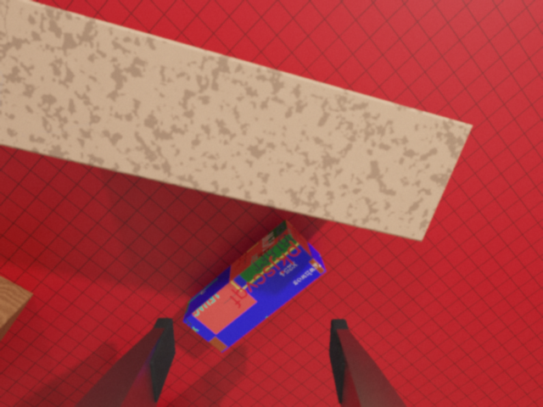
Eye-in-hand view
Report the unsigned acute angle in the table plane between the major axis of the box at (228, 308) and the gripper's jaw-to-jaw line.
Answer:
About 42°
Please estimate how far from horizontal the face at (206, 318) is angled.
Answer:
About 0°
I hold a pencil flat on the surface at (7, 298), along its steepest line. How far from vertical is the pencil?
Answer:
About 0°
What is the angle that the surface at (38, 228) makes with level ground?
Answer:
About 0°
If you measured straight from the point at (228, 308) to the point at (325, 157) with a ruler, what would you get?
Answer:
About 4.5 inches
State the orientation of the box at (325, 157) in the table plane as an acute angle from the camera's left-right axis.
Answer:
About 15°
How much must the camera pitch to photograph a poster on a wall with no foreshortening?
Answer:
About 70°
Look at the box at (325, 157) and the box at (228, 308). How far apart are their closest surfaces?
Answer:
About 1.2 inches
